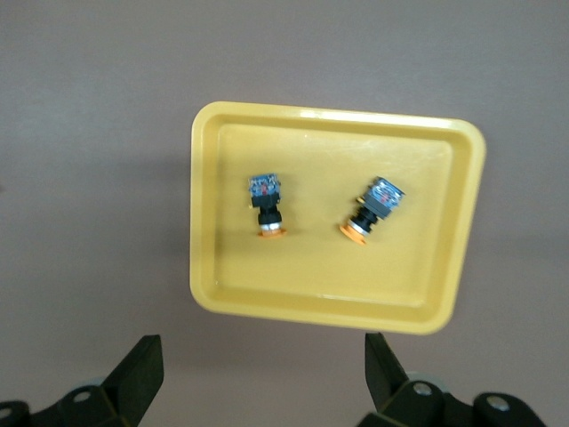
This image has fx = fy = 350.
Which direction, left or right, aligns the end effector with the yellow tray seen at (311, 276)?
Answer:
Right
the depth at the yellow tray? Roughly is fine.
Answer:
0.46 m
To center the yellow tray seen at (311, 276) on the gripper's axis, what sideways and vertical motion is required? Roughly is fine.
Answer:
Right: 0.05 m, then down: 0.06 m
